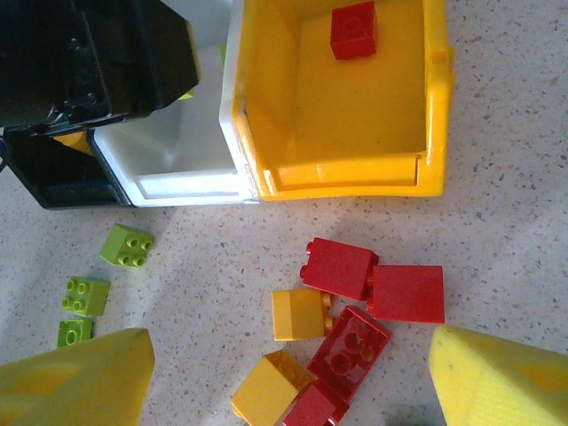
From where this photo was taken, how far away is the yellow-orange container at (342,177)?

8.7 in

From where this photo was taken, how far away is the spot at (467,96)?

9.4 in

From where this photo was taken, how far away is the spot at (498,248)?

8.4 in

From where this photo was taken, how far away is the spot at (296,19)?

11.6 in

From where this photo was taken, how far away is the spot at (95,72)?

6.0 in

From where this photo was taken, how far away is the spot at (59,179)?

13.6 in

